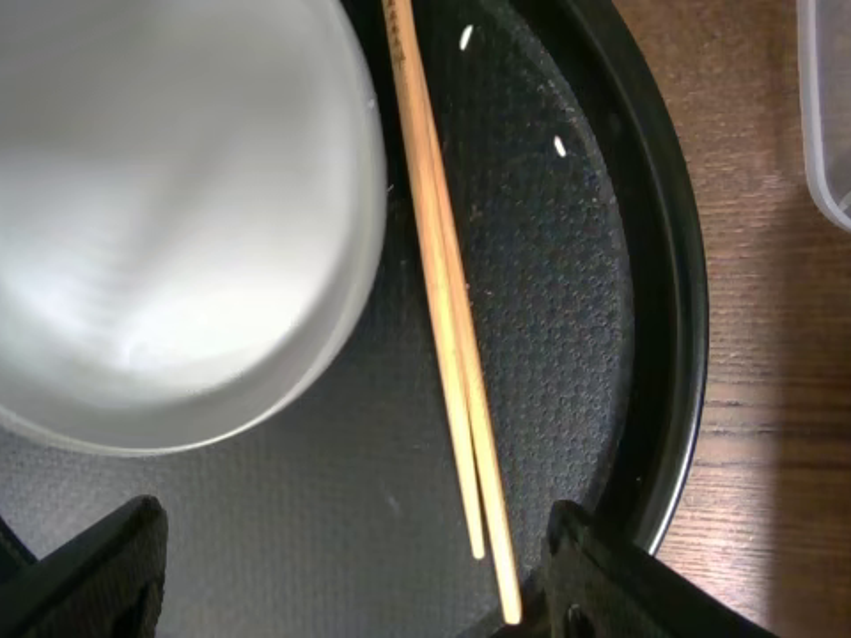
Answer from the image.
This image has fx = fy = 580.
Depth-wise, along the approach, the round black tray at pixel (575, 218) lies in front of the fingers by 10.1 centimetres.
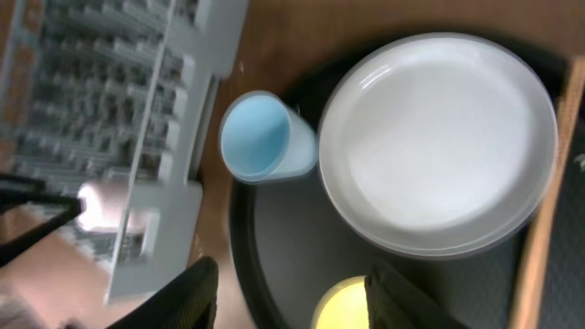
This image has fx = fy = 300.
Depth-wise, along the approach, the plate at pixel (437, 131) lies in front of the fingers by 18.4 centimetres.
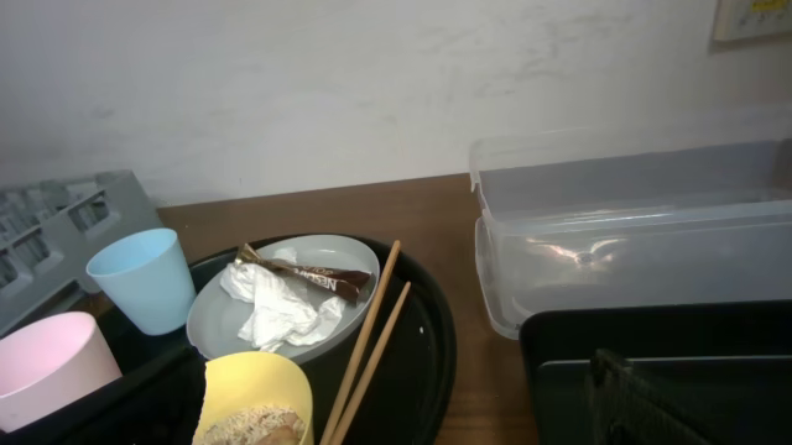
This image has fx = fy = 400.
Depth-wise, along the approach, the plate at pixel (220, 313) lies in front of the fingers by 25.5 centimetres.
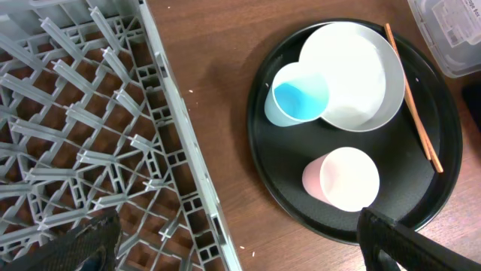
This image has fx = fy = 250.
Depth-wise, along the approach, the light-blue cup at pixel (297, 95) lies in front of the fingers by 27.4 centimetres.
